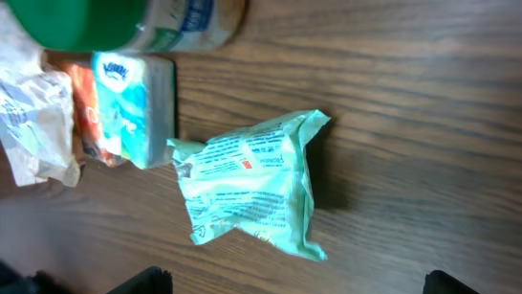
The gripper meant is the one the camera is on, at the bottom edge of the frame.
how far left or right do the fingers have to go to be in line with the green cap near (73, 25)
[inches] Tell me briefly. From here, 3.3 inches to the left.
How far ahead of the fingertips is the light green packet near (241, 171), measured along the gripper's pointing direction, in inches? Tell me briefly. 3.3 inches along the approach axis.
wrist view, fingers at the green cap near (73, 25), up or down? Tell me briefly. Move up in the image.
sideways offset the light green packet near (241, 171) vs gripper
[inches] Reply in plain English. For the light green packet near (241, 171): 1.4 inches to the left.
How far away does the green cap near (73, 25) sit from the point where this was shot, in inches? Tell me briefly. Estimated at 4.4 inches.
